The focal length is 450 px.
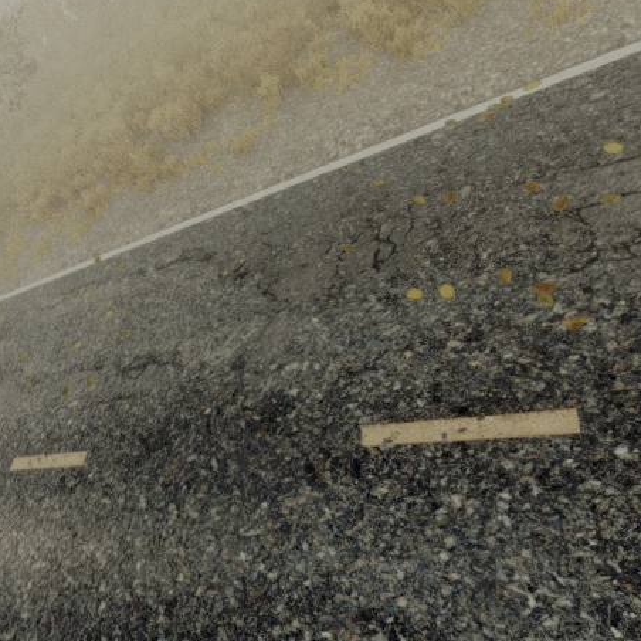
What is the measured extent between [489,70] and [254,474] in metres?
5.31

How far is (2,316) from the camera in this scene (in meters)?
8.12

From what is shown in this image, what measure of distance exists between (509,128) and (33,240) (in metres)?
9.55

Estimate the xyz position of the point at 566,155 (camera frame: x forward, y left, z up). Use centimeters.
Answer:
(449, -213, 142)

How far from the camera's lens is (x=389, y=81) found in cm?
667

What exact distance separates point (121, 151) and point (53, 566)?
716 cm

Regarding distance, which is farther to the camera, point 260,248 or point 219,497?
point 260,248

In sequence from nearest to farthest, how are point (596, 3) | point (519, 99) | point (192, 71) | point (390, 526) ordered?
point (390, 526), point (519, 99), point (596, 3), point (192, 71)

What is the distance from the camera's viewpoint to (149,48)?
36.0ft

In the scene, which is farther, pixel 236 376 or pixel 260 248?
pixel 260 248

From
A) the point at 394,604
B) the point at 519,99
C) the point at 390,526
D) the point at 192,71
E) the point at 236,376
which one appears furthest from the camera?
the point at 192,71

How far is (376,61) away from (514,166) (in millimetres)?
3411

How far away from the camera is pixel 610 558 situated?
2.74 m

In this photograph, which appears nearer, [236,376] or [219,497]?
[219,497]

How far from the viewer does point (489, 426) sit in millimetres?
3400

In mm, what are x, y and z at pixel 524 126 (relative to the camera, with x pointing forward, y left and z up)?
(4920, -1932, 1840)

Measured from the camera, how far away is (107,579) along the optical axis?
13.2 ft

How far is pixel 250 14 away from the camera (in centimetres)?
927

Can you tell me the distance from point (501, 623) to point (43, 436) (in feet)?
18.4

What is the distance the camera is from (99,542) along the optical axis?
4.29 meters

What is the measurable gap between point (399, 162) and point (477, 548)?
13.4ft

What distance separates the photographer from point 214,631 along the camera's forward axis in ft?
11.1

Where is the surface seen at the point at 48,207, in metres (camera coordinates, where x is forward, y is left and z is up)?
(9.88, 6.14, 2.51)
